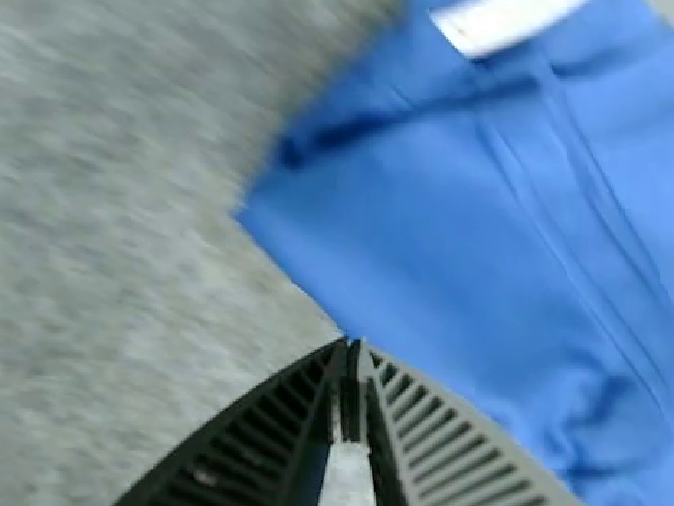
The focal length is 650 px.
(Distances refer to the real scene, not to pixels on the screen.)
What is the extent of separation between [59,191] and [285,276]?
6.7 centimetres

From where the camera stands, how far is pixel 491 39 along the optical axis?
167 millimetres

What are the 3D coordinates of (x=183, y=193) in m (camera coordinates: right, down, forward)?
(-0.044, -0.017, 0.189)

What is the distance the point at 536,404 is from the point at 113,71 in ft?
0.491

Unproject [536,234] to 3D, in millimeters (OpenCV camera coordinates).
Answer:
(55, -5, 177)

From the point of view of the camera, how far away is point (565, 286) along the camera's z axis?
17.9 cm

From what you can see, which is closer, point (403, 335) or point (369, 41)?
point (403, 335)

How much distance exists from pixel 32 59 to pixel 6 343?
0.079m

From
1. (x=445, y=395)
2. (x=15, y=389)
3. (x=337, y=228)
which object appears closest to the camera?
(x=445, y=395)

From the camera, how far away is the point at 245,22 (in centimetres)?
19.0

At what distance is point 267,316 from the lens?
0.623 feet

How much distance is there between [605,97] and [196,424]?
0.146 metres

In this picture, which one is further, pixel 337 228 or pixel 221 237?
pixel 221 237

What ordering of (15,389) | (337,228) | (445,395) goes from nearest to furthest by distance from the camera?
(445,395) < (337,228) < (15,389)

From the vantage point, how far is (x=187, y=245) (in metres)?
0.189

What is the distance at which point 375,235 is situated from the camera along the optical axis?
0.550ft

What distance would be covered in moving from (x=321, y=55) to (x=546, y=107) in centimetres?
6.6

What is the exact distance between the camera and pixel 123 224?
18.9cm

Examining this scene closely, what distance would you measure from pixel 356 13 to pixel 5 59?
9.9 centimetres

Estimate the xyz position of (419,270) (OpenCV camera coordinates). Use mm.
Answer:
(22, 5, 170)

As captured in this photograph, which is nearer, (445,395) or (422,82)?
(445,395)

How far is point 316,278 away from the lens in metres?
0.167

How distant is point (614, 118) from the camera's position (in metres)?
0.176
